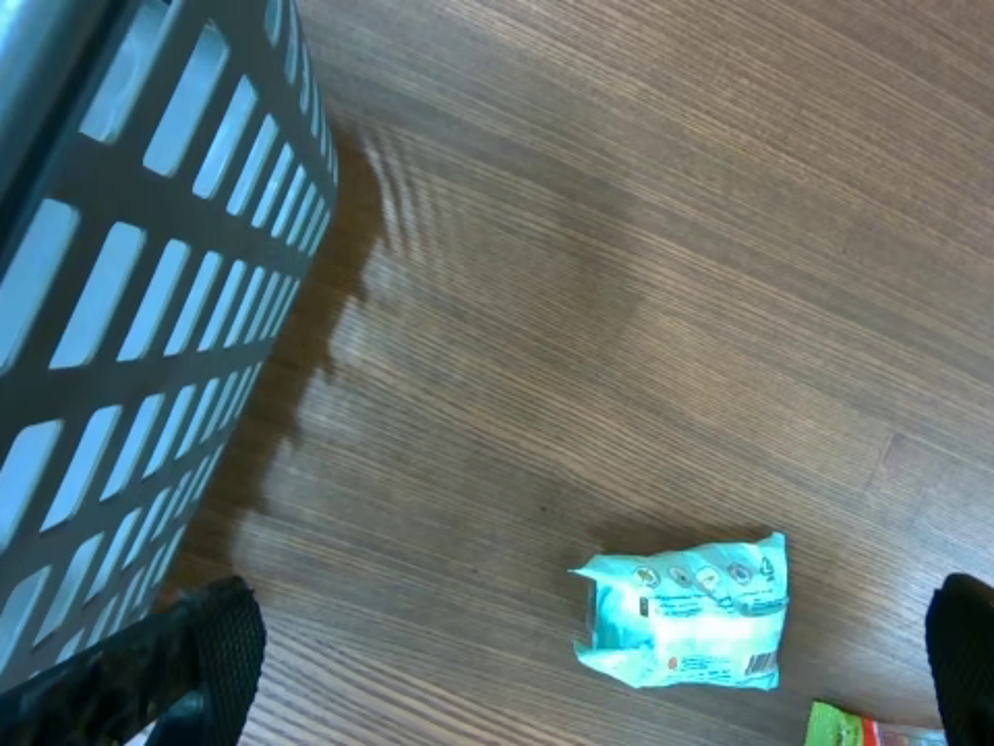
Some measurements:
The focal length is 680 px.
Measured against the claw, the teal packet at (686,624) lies right.
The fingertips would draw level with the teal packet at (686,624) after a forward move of 15.8 cm.
